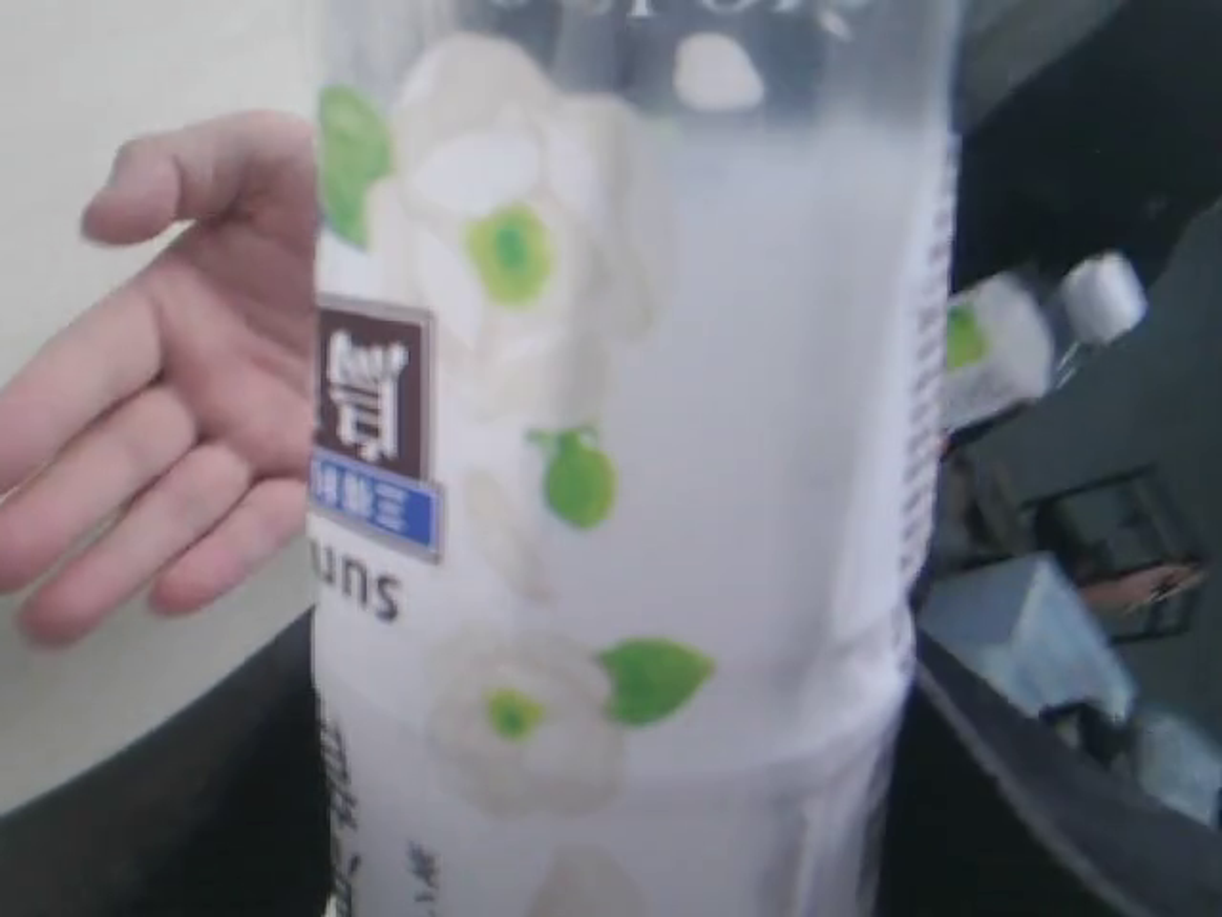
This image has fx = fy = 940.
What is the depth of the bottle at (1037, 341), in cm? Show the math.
Real size ≈ 6.7 cm
Edges: (1009, 272), (1056, 387)
Apparent size = √((1056 − 1009)² + (387 − 272)²) = 124 px
Distance from the camera = focal length × real size ÷ apparent size = 940 × 6.7 ÷ 124 = 50.8 cm
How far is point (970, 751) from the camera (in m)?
0.083
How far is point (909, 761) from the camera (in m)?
0.093
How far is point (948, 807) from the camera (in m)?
0.086
